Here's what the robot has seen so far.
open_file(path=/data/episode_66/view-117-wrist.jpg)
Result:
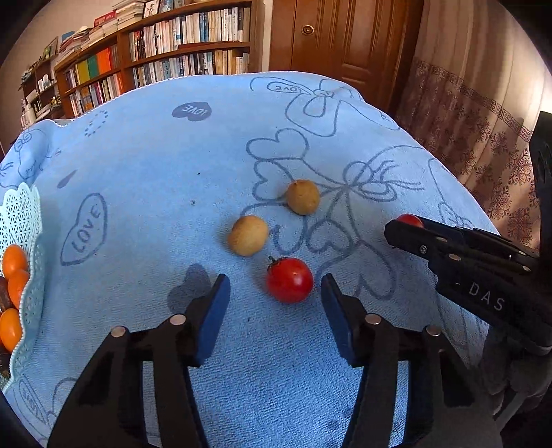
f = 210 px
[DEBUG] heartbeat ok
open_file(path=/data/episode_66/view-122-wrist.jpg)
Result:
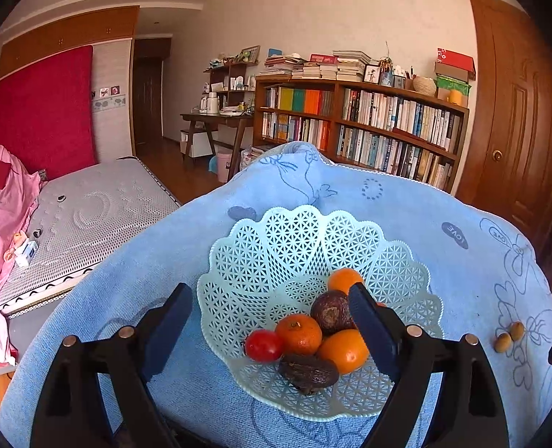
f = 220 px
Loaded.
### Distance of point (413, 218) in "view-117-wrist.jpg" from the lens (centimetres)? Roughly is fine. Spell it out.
Thirteen centimetres

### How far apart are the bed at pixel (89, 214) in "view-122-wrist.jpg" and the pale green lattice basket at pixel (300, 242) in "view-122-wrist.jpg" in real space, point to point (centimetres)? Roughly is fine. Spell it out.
One hundred twenty-four centimetres

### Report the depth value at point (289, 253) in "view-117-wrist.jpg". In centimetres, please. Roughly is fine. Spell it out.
Fifteen centimetres

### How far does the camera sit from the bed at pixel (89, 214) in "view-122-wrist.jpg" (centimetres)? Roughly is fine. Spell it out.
Ninety-one centimetres

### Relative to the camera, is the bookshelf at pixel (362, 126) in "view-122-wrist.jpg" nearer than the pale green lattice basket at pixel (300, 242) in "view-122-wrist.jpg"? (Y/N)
N

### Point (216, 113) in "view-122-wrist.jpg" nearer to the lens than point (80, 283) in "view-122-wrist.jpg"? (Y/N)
N

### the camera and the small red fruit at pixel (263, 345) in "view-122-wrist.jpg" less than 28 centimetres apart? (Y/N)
Y

